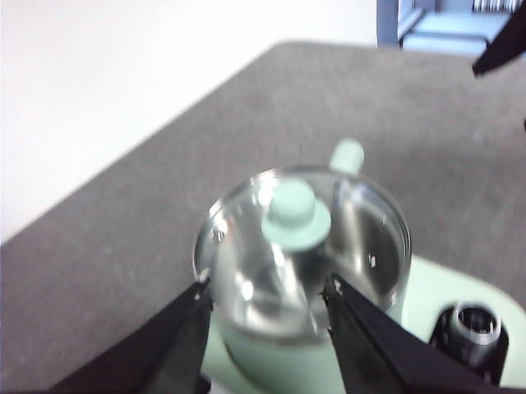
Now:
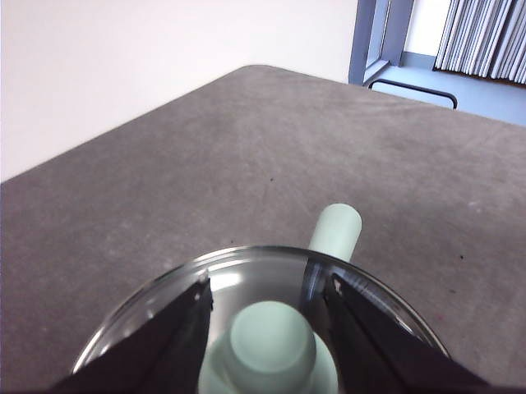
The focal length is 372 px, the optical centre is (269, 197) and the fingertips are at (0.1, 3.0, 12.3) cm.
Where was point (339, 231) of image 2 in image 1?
[347, 159]
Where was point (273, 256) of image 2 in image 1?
[298, 175]
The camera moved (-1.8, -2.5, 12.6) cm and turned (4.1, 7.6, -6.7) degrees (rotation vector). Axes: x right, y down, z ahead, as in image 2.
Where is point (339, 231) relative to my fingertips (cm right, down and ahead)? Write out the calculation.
Match in image 1: (347, 159)
Lens distortion: small
Corrected for the turn = (347, 159) rotated by (-4.1, -7.6, 6.7) degrees = (299, 192)
Disparity in x = 299 - 339 = -40 px
Pixels from centre = 299 - 269 = 30 px
Depth = (focal length × move right - pixels from centre × move ahead) / disparity = (372 × (-1.8) - 30 × 12.6) / (-40) = (-669.6 - 378) / (-40) = -1047.6 / (-40) = 26.2 cm
Right of the camera = (x - centre x) × depth / focal length = (339 - 269) × 26.2 / 372 = 4.9 cm
Down from the camera = (y - centre y) × depth / focal length = (231 - 197) × 26.2 / 372 = 2.4 cm
Offset = (right, down, depth) - fingertips = (4.9, 2.4, 26.2) - (0.1, 3.0, 12.3) = (4.8, -0.6, 13.9) cm
Would the fingertips close on that exact spot? no
